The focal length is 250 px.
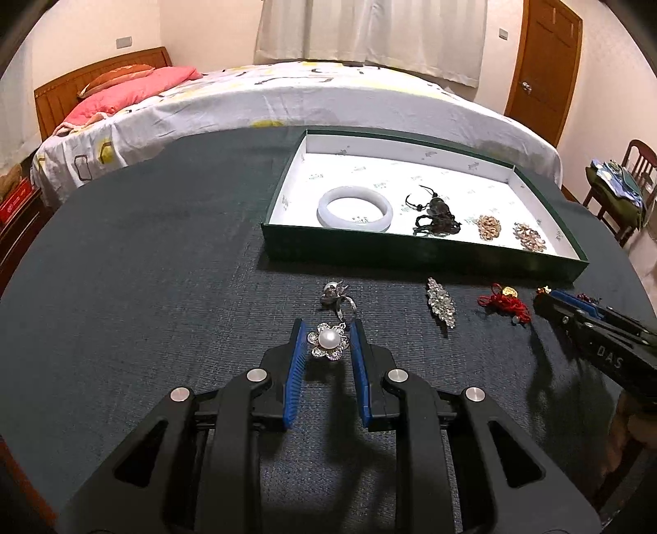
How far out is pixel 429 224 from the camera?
0.23 m

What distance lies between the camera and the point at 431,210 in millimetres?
240

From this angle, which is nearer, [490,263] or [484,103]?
[490,263]

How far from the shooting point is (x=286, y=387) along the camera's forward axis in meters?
0.07

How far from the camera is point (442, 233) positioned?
22.1 cm

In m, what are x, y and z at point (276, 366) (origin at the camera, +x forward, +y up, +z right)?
(0.085, -0.036, -0.019)

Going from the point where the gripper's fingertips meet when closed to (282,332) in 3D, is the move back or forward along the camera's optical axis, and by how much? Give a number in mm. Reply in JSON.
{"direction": "forward", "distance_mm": 21}

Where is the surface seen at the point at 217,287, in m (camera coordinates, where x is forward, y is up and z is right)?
(0.171, -0.016, -0.080)

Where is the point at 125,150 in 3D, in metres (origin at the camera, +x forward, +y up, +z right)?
(0.501, 0.335, -0.589)

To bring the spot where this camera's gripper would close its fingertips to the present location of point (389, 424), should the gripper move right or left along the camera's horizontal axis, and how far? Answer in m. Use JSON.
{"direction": "right", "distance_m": 0.018}

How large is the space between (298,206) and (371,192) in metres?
0.07

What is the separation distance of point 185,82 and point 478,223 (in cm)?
162.2

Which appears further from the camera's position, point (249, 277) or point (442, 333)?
point (249, 277)

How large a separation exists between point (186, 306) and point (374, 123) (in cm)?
51.3

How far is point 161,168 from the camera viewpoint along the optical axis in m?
0.31

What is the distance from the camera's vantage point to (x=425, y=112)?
464 mm

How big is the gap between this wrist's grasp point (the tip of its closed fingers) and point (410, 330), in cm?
5.9

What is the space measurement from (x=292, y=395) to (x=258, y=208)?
19.7cm

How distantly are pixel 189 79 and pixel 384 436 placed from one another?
5.829 feet

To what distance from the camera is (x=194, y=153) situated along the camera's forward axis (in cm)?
34.5

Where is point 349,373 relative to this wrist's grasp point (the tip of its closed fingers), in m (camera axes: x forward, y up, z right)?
(0.005, -0.027, 0.012)

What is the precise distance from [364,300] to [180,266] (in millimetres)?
148

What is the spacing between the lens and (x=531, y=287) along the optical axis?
182 mm

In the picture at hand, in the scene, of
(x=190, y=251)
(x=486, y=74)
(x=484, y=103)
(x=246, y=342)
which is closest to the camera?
(x=246, y=342)

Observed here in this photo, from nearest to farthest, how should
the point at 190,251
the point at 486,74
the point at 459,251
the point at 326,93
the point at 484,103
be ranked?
the point at 459,251 < the point at 190,251 < the point at 326,93 < the point at 486,74 < the point at 484,103

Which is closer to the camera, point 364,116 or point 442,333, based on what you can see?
point 442,333

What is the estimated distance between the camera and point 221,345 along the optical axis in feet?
0.47
